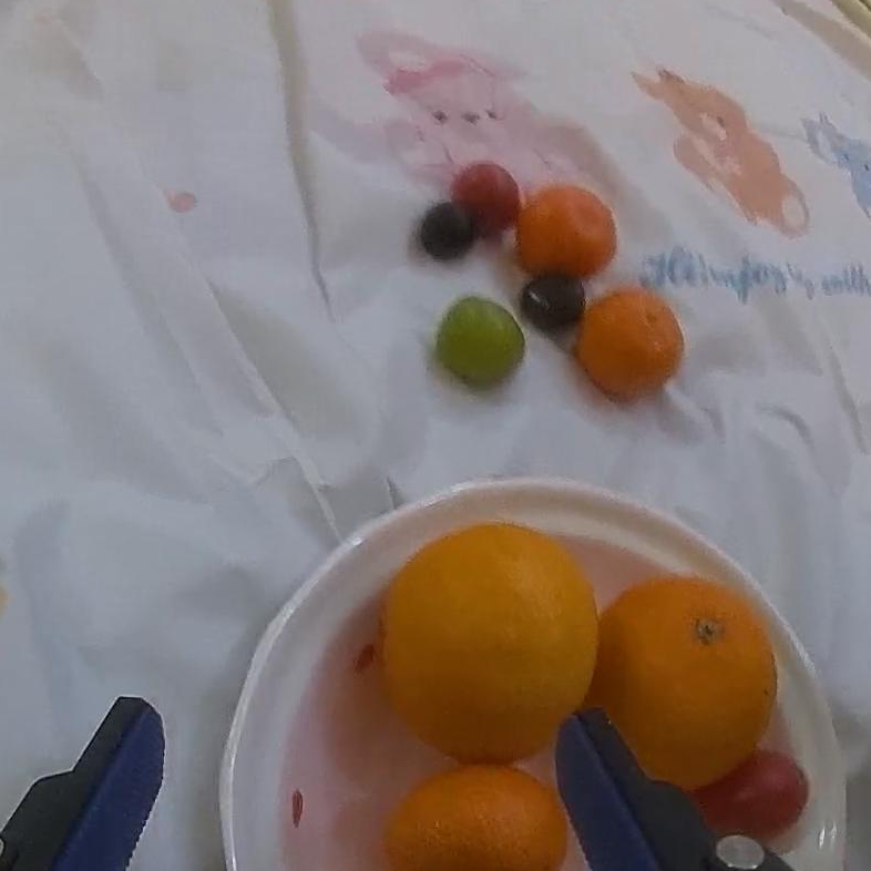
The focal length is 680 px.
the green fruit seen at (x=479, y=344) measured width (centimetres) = 3.2
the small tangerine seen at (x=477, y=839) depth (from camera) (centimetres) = 14.5
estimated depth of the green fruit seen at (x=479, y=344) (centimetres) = 22.6
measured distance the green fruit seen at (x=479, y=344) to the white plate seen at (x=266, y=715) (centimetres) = 14.2
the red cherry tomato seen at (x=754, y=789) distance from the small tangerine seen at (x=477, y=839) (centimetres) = 9.6
